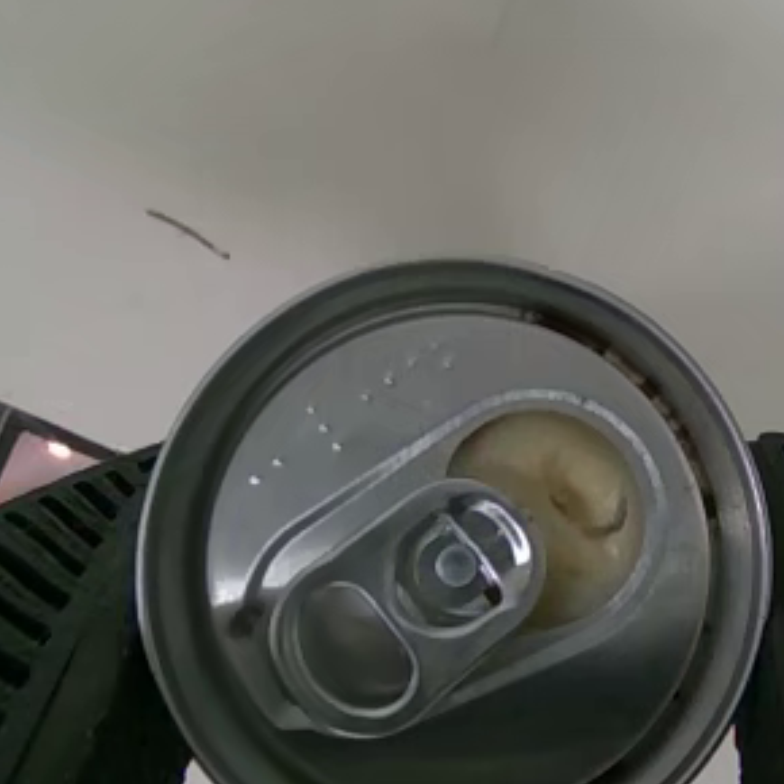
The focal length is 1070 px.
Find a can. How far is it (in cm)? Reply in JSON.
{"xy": [455, 582], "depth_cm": 8.9}
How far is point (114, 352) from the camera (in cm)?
25.2
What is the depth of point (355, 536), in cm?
9.0
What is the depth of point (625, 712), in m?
0.09
